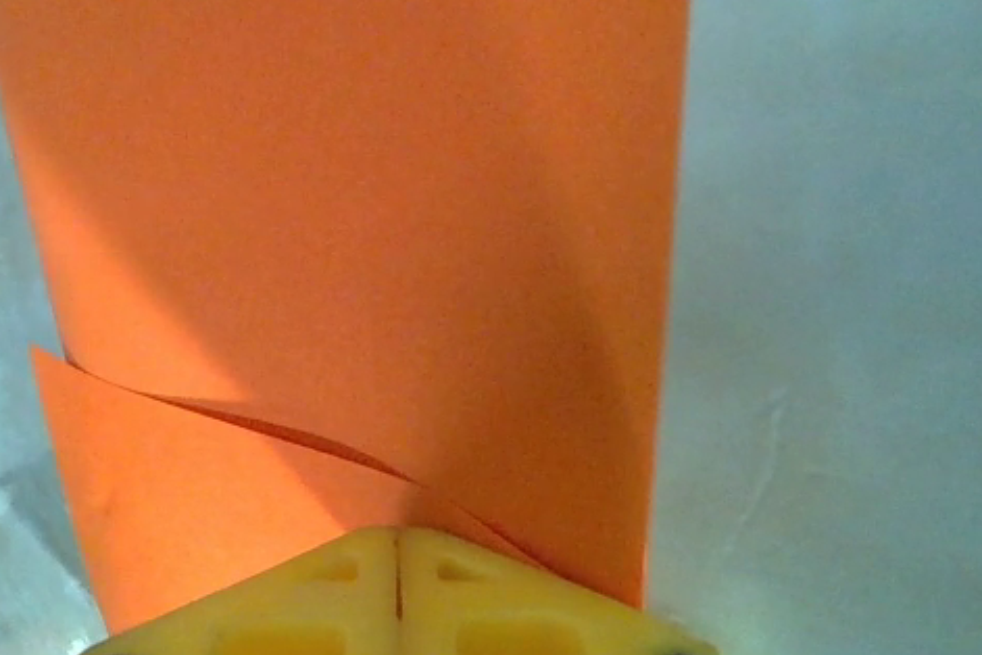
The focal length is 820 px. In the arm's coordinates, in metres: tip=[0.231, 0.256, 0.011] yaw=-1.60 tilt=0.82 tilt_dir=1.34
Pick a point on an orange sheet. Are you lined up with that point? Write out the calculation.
Orange sheet: pixel (332, 21)
Spot straight below the gripper: (412, 560)
Offset right in the image ~ -0.014 m
Offset up in the image ~ 0.060 m
Image right, in the arm's axes = (cos(yaw), sin(yaw)) = (cos(-1.60), sin(-1.60)) = (-0.029, -1.000)
Image up, in the arm's axes = (-sin(yaw), cos(yaw)) = (1.000, -0.029)
Move = offset right * image right + offset up * image up = -0.014 * (-0.029, -1.000) + 0.060 * (1.000, -0.029) = (0.060, 0.012) m
Target = tip + move = (0.231, 0.256) + (0.060, 0.012) = (0.291, 0.268) m
Length of the move = sqrt(0.060**2 + 0.012**2) = 0.061 m
Lined up (within 0.02 m)? 0.061 >= 0.02, so no
